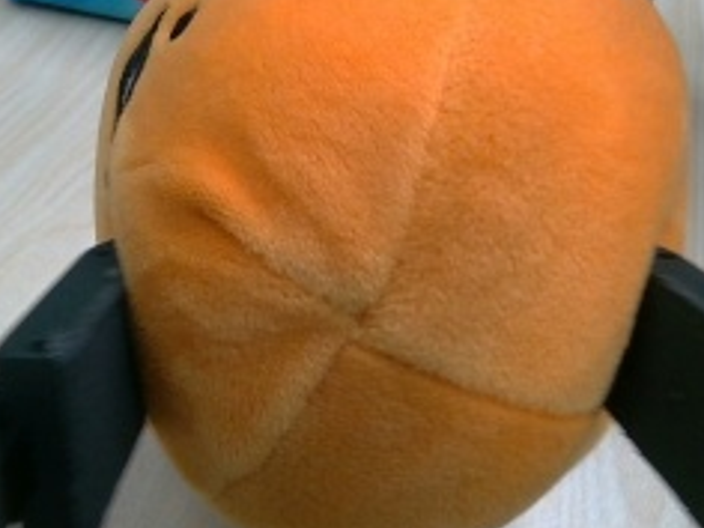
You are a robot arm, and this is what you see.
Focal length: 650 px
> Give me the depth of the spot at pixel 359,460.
7.3 centimetres.
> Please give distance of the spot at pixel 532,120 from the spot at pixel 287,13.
2.8 centimetres.
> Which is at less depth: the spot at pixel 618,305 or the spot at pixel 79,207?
The spot at pixel 618,305.
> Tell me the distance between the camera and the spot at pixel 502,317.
7.0 centimetres.
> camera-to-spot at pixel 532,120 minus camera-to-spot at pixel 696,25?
-25.3 centimetres.
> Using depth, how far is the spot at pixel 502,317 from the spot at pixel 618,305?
1.6 centimetres.
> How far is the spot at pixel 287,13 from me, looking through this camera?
6.7 centimetres.
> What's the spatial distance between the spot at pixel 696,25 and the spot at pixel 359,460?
33.0 centimetres.
